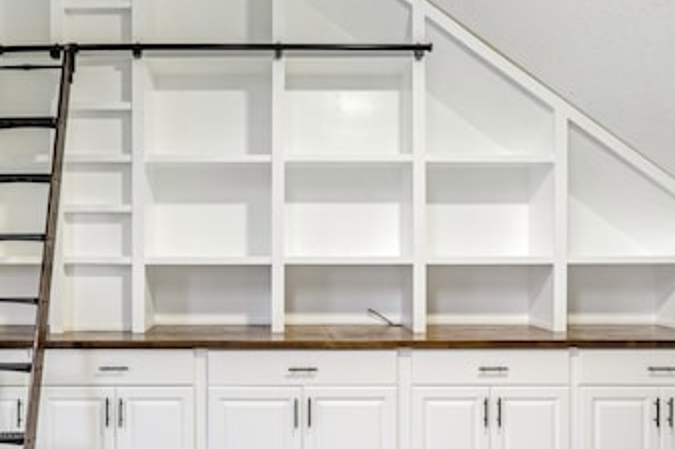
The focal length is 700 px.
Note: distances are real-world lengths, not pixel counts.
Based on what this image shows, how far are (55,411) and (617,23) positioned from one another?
300 cm

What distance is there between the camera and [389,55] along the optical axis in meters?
3.67

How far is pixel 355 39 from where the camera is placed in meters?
3.95

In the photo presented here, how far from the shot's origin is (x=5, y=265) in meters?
3.72

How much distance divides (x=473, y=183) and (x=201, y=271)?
5.26 ft

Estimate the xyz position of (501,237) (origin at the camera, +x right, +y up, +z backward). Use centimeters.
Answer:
(91, -8, -405)

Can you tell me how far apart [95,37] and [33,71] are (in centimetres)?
38

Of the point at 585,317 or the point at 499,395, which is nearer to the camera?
the point at 499,395

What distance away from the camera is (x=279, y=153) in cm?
358

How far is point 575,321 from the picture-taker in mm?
3989

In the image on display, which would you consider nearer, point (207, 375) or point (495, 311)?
point (207, 375)

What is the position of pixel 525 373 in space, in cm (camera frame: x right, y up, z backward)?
(87, -70, -334)

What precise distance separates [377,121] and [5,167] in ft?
6.74

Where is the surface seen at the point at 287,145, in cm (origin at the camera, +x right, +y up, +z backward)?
(-28, 42, -382)

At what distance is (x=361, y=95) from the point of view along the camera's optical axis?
4004mm

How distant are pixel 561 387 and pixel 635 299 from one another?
3.25 feet

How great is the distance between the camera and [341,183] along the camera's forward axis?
13.1 feet

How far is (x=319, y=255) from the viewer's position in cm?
375

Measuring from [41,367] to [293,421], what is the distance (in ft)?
3.78

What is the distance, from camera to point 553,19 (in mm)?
3281
